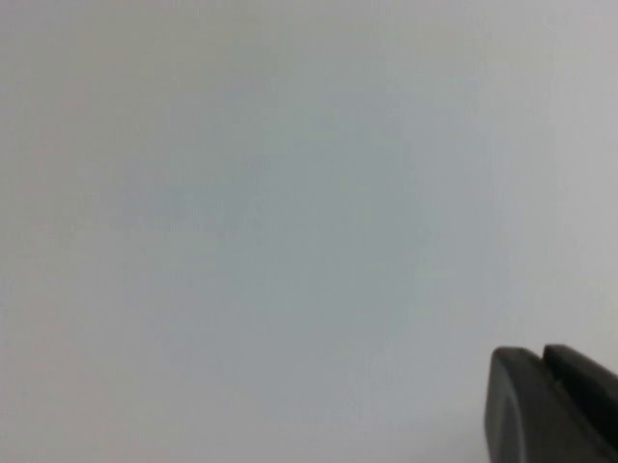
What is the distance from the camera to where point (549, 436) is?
7.7 cm

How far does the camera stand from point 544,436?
0.077m

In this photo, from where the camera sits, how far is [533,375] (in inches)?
3.74
